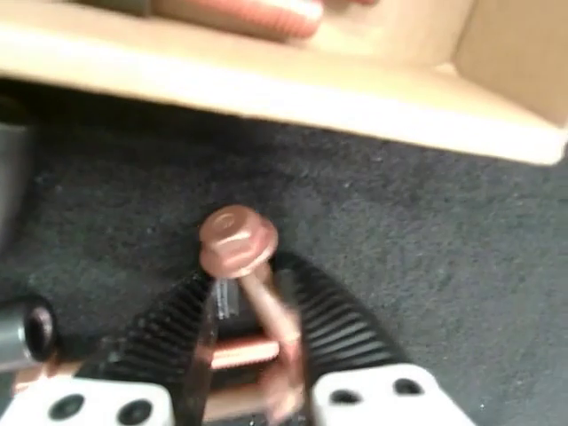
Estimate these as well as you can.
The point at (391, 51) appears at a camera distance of 0.114 metres.
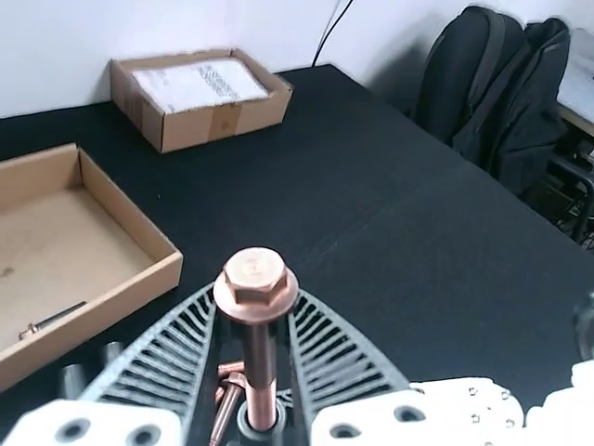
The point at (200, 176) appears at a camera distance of 0.454 metres.
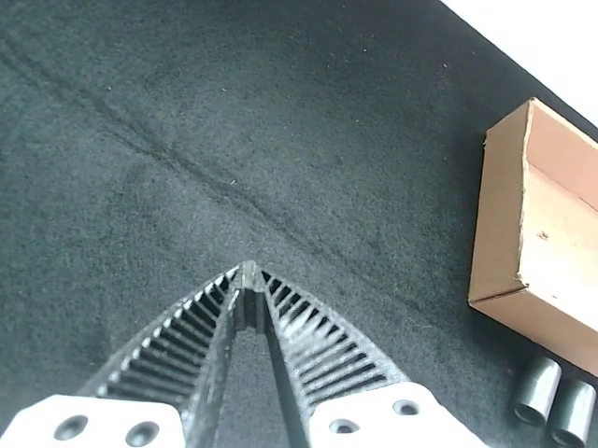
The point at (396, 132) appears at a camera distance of 0.294 metres.
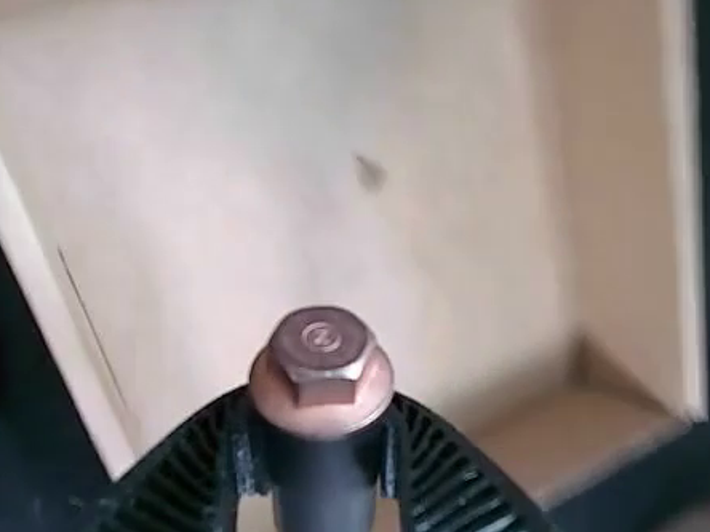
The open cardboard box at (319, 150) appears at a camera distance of 0.208 metres.
